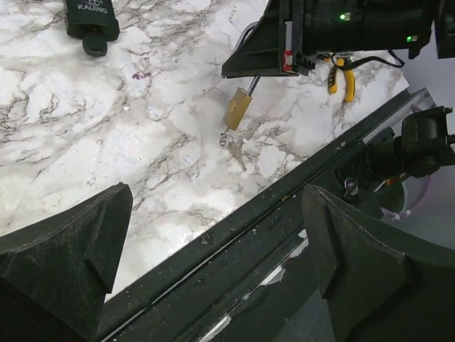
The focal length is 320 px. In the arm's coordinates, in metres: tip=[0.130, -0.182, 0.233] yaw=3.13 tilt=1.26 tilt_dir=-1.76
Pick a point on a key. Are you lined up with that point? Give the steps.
Key: pixel (234, 149)
Spot straight below the gripper: (125, 234)
Error right in the image ≈ 0.133 m
Error up in the image ≈ 0.118 m
Image right, in the arm's axes = (cos(yaw), sin(yaw)) = (cos(3.13), sin(3.13)) = (-1.000, 0.012)
Image up, in the arm's axes = (-sin(yaw), cos(yaw)) = (-0.012, -1.000)
Move = error right * image right + error up * image up = 0.133 * (-1.000, 0.012) + 0.118 * (-0.012, -1.000) = (-0.134, -0.116) m
New position = tip + move = (0.130, -0.182) + (-0.134, -0.116) = (-0.004, -0.298) m
Length of the move = sqrt((-0.134)^2 + (-0.116)^2) = 0.177 m
Lined up (within 0.02 m)? 0.177 >= 0.02, so no
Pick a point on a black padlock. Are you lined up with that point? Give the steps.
Black padlock: pixel (92, 22)
Spot straight below the gripper: (125, 234)
Error right in the image ≈ -0.068 m
Error up in the image ≈ 0.224 m
Image right, in the arm's axes = (cos(yaw), sin(yaw)) = (cos(3.13), sin(3.13)) = (-1.000, 0.012)
Image up, in the arm's axes = (-sin(yaw), cos(yaw)) = (-0.012, -1.000)
Move = error right * image right + error up * image up = -0.068 * (-1.000, 0.012) + 0.224 * (-0.012, -1.000) = (0.065, -0.225) m
New position = tip + move = (0.130, -0.182) + (0.065, -0.225) = (0.195, -0.407) m
Length of the move = sqrt(0.065^2 + (-0.225)^2) = 0.234 m
Lined up (within 0.02 m)? 0.234 >= 0.02, so no
